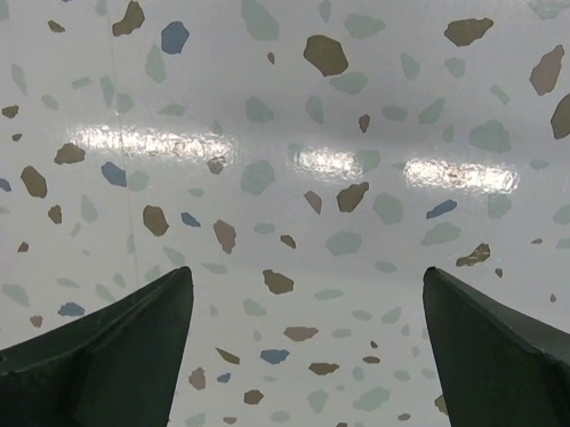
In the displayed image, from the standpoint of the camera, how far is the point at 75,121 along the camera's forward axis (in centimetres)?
23.9

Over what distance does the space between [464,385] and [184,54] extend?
0.18 metres

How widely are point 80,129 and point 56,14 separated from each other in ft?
0.18

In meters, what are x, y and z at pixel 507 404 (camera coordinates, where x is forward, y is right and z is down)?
(0.082, 0.042, 0.036)

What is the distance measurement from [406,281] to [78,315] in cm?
21.1

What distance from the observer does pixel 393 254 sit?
0.24 metres

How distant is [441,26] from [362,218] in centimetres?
9.8

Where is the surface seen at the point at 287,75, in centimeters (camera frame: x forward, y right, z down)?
(21.1, 0.1, -6.4)

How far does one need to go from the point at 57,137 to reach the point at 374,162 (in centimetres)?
16.7

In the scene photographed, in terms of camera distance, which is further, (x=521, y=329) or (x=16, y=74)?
(x=16, y=74)

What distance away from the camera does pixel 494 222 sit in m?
0.22

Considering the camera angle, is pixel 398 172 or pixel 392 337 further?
pixel 392 337

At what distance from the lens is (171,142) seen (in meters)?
0.23

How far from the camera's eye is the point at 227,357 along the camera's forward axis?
0.961 ft

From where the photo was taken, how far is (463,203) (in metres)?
0.22

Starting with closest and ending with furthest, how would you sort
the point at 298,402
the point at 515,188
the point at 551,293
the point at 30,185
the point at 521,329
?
the point at 521,329, the point at 515,188, the point at 551,293, the point at 30,185, the point at 298,402

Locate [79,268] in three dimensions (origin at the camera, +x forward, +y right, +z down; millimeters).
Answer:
(281, -126, 34)

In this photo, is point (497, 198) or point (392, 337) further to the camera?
point (392, 337)

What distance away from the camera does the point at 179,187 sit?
24.5 cm

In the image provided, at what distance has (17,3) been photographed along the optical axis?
0.714 ft

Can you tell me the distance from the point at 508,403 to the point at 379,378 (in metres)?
0.21

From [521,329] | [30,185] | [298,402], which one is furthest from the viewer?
[298,402]

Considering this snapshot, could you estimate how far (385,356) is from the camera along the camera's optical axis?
272mm
